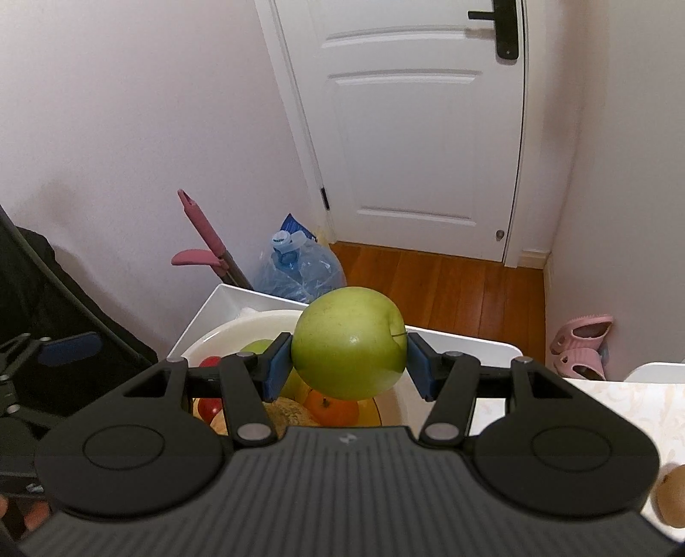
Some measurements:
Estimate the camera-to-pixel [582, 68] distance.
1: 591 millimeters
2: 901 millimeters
1
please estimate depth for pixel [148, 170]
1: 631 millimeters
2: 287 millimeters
1
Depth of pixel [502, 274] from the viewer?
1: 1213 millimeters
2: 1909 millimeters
1
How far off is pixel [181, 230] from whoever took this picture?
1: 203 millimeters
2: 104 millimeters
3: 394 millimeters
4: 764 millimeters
4
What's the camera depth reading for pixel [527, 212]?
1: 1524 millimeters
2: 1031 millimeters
2
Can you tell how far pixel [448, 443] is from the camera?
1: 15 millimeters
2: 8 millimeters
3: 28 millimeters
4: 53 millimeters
4
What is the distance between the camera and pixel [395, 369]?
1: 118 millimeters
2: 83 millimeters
1
